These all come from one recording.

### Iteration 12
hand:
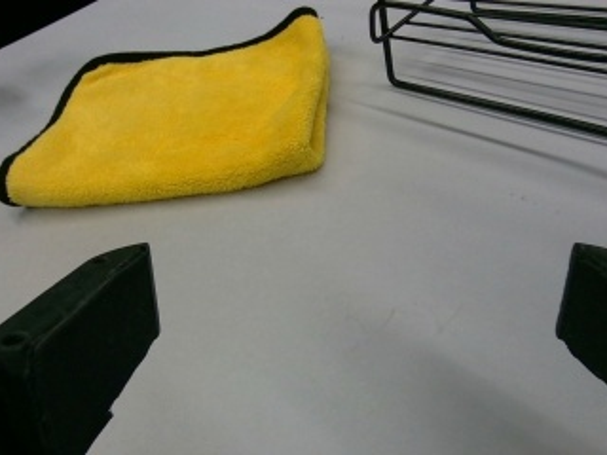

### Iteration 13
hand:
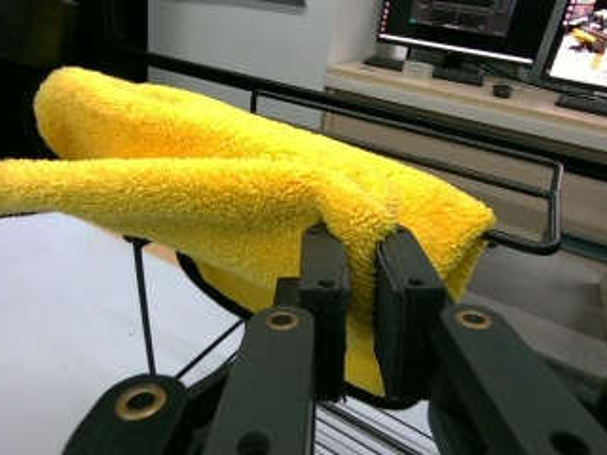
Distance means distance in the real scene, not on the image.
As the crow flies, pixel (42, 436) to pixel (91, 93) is 0.316 meters.
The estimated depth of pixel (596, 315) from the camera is 1.546 meters.
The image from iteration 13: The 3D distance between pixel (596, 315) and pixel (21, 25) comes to 1.913 meters.
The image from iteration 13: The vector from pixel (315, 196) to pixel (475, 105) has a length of 1.256 meters.
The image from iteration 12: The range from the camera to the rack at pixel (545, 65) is 0.240 meters.
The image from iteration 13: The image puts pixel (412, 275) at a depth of 0.072 meters.
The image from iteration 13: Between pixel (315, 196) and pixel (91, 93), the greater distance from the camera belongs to pixel (91, 93).
